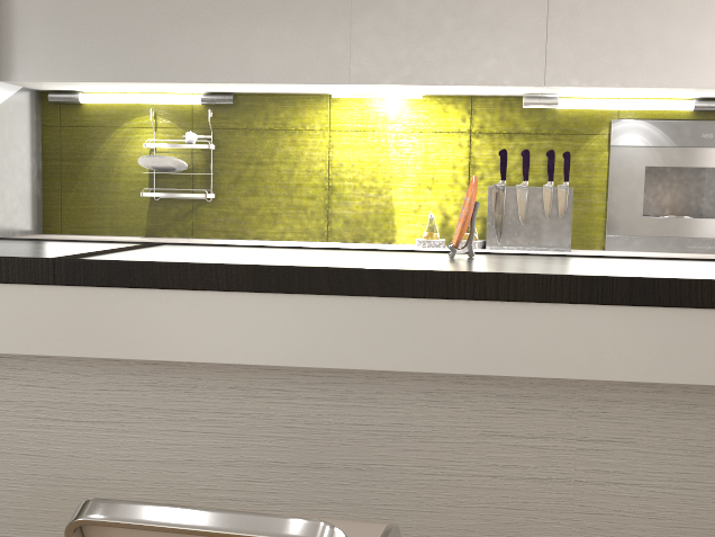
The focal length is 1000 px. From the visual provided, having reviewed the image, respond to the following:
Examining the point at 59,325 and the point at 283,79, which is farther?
the point at 283,79

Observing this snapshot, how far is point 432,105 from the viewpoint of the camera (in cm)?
366

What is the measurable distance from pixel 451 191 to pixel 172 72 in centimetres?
108

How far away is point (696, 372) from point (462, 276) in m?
0.47

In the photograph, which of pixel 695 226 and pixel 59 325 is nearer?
pixel 59 325

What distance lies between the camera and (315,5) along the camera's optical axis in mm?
3352

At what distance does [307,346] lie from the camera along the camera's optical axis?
193cm

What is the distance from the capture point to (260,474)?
7.12 ft

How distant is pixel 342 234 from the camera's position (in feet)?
12.3

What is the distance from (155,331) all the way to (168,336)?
0.09 feet

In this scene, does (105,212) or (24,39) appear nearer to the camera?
(24,39)

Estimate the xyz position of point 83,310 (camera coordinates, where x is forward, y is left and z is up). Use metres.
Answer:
(1.98, 0.54, -0.08)

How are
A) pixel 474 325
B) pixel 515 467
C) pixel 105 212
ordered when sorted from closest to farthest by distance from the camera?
pixel 474 325, pixel 515 467, pixel 105 212

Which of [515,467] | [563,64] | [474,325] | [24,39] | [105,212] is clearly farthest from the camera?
[105,212]

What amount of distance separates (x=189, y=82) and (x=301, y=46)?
406 mm

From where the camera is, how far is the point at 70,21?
3.46 meters

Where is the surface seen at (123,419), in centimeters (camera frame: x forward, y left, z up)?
(220, 52, -33)

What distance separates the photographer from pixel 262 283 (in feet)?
6.31

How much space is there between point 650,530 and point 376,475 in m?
0.59

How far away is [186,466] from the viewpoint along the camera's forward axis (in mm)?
2191

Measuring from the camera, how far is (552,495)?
2.09 m

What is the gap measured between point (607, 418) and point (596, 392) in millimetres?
59

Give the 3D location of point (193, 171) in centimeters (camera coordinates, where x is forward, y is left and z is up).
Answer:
(379, 62, 36)
